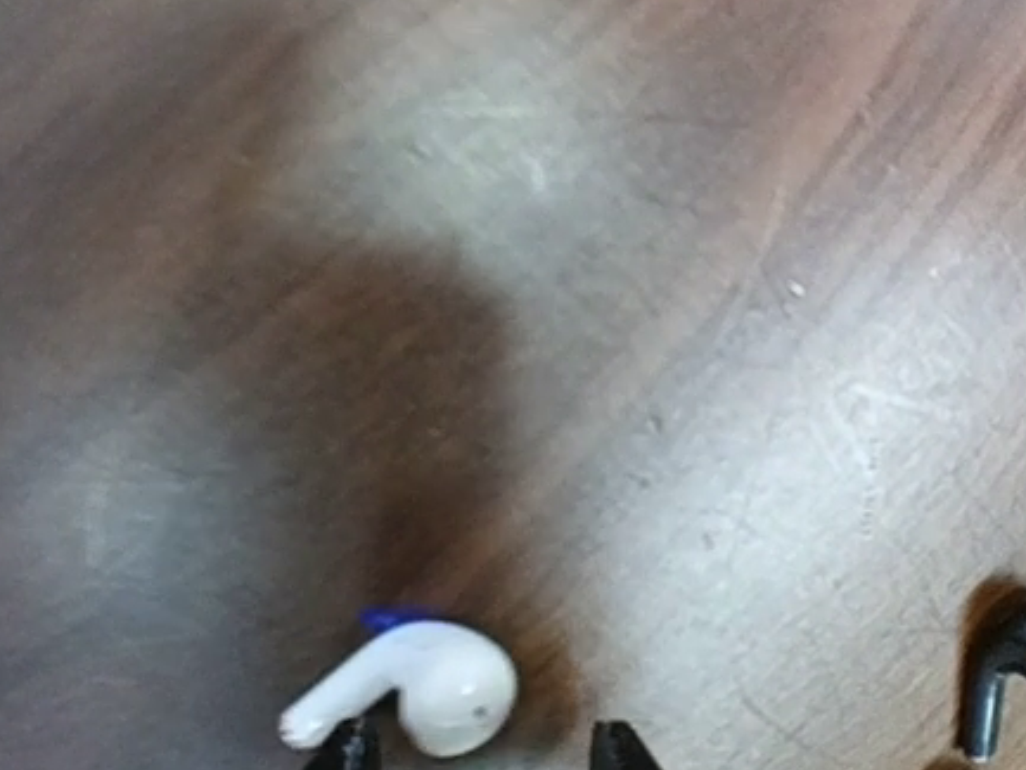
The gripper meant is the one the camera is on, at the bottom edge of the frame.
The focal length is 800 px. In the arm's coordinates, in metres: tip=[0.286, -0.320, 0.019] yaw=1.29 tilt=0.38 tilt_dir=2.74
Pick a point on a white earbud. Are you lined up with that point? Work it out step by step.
White earbud: at (451, 676)
Spot straight below the gripper: (481, 730)
Error right in the image: about -0.004 m
Error up in the image: about 0.009 m
Image right, in the arm's axes = (cos(yaw), sin(yaw)) = (cos(1.29), sin(1.29)) = (0.277, 0.961)
Image up, in the arm's axes = (-sin(yaw), cos(yaw)) = (-0.961, 0.277)
Move = error right * image right + error up * image up = -0.004 * (0.277, 0.961) + 0.009 * (-0.961, 0.277) = (-0.010, -0.001) m
Goal = tip + move = (0.286, -0.320) + (-0.010, -0.001) = (0.276, -0.321) m
Distance to move = sqrt((-0.010)^2 + (-0.001)^2) = 0.010 m
Lined up (within 0.02 m)? 0.010 < 0.02, so yes
